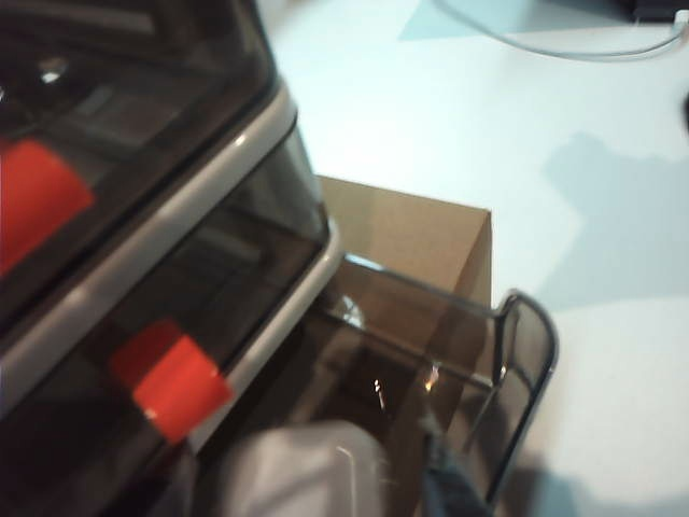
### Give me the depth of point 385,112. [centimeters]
The camera is 42.1 cm from point 385,112.

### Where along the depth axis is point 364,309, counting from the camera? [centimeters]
The depth is 18.9 cm.

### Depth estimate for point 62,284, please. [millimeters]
Its depth is about 85 mm.

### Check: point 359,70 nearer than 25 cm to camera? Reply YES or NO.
NO

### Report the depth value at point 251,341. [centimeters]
Somewhere near 13.4 cm.

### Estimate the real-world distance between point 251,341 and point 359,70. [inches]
Approximately 15.7 in.

